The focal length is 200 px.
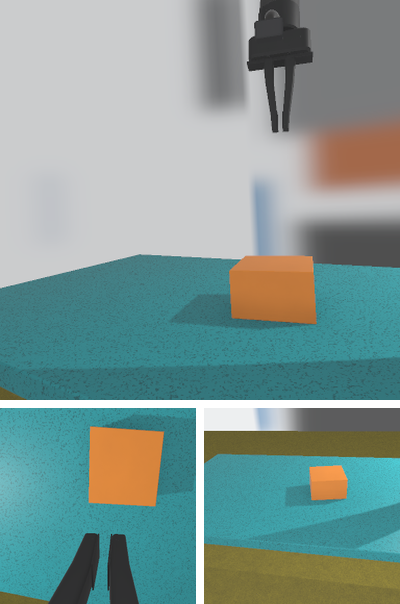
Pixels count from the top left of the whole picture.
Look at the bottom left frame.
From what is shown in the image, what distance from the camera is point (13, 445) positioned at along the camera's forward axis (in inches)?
15.96

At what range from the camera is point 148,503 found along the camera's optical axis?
13.44 inches

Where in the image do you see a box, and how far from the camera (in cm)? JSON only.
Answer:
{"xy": [124, 466], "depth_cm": 32.7}

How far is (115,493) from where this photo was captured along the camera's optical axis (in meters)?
0.342

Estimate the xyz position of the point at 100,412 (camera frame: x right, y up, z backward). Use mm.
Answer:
(6, 173, -372)

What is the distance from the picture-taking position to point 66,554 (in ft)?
1.532

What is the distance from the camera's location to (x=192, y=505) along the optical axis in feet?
1.333

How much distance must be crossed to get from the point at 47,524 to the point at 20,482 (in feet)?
0.335

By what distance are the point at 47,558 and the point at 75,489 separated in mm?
173

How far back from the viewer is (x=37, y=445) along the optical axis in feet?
1.317

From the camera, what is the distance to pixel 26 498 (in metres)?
0.435

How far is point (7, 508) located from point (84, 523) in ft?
0.534

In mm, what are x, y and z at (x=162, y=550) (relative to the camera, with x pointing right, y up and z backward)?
(146, -101, -443)

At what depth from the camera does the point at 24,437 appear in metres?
0.399
